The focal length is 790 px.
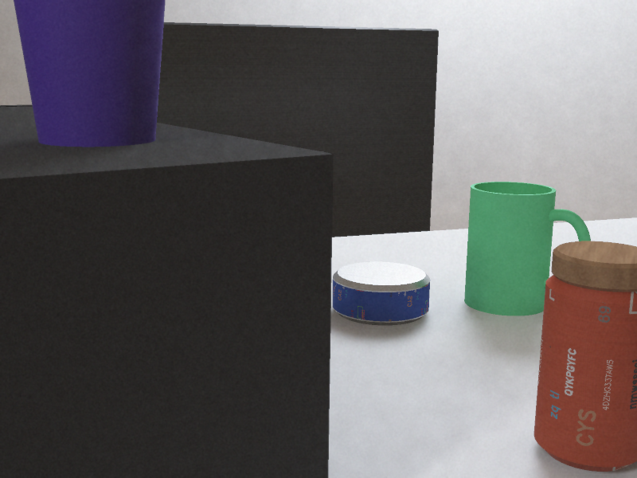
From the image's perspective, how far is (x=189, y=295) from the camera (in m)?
0.302

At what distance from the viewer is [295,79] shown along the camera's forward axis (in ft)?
5.413

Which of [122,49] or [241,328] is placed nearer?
[241,328]

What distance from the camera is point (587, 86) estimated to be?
2715 mm

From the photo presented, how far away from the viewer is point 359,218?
1.766 m

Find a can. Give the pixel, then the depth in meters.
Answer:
(381,293), 0.651 meters

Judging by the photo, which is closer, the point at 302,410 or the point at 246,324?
the point at 246,324

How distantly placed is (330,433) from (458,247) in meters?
0.506

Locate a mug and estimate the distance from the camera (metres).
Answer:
[512,246], 0.676 metres

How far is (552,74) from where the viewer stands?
2734 millimetres

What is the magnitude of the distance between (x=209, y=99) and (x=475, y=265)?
1.019 m

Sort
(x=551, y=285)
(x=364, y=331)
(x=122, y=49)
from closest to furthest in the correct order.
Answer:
1. (x=122, y=49)
2. (x=551, y=285)
3. (x=364, y=331)

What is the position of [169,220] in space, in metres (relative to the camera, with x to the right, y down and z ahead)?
(-0.055, -0.007, 0.291)

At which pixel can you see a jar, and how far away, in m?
(589, 357), 0.413 m

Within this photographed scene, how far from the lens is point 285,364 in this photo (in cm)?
33.5

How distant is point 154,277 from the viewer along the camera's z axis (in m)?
0.292

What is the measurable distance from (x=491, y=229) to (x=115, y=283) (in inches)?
17.94

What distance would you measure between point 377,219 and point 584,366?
53.94 inches

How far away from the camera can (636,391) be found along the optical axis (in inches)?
16.41

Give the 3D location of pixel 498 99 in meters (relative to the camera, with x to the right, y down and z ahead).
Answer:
(0.638, -0.494, 2.795)
